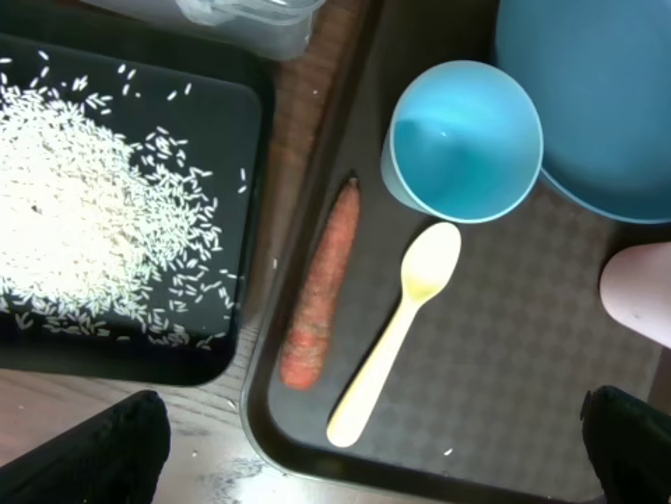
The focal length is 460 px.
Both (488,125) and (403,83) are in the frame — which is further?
(403,83)

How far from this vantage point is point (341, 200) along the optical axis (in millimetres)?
278

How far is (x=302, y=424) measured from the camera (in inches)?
11.69

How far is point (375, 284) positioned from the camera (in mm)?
296

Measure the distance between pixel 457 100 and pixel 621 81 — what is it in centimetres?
14.7

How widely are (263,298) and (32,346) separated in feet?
0.44

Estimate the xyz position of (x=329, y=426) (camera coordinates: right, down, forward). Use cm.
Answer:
(-0.4, 11.3, 29.5)

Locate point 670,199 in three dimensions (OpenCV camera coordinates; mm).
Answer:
(217, -34, 275)

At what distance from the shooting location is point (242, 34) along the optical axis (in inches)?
10.14

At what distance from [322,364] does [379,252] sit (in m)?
0.08

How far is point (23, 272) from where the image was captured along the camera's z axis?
0.913 feet

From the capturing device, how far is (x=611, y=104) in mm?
300

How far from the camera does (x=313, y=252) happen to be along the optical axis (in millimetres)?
284

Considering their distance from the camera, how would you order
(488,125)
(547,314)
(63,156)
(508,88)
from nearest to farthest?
(508,88), (488,125), (63,156), (547,314)

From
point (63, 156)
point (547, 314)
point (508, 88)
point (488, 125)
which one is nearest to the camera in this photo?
point (508, 88)

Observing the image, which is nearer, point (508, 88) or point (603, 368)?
point (508, 88)

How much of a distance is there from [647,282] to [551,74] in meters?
0.15

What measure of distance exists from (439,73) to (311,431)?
22.9 centimetres

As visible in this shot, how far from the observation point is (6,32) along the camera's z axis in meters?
0.27

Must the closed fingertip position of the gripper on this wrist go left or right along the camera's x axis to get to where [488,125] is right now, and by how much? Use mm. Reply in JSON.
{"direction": "right", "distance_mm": 79}

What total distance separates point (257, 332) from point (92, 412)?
11.2 cm

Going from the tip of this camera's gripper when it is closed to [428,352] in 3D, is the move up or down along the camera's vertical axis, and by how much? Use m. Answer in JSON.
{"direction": "down", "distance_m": 0.033}

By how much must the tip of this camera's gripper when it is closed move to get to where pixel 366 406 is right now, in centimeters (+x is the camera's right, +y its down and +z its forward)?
(1.4, 6.6, 19.7)

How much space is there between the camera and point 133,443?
9.0 centimetres

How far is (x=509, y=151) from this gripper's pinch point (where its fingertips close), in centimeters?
18.6

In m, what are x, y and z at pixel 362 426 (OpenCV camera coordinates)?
(0.018, 0.113, 0.295)

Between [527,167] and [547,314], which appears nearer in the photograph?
[527,167]
